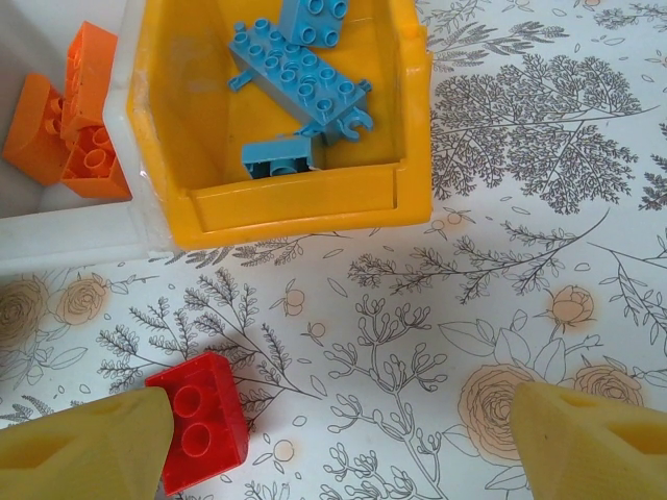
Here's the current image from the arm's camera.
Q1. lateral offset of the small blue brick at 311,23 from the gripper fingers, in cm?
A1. left: 1.4 cm

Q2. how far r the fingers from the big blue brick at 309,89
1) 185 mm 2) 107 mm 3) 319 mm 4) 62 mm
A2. 1) 185 mm

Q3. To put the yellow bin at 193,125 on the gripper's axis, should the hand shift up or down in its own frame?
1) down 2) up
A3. 2) up

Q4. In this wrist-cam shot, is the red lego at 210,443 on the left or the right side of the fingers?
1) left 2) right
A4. 1) left

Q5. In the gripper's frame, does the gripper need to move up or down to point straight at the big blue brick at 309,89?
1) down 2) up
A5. 2) up

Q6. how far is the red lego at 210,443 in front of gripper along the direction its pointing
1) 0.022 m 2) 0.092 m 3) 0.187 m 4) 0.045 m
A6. 4) 0.045 m

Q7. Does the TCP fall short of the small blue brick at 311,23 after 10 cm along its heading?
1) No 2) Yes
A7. 2) Yes

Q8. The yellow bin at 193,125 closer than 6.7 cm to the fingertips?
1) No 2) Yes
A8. 1) No

